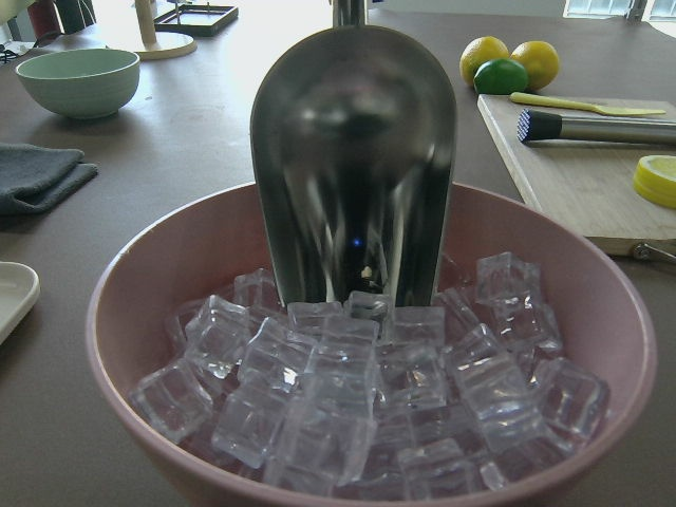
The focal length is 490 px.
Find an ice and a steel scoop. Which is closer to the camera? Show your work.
Ice: pixel (167, 388), depth ~ 17.8 cm
Steel scoop: pixel (353, 115), depth ~ 22.6 cm
Compare the depths: 17.8 < 22.6
Closer to the camera: ice
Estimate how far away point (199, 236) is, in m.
0.257
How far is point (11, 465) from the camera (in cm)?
22.9
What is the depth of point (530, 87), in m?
0.671
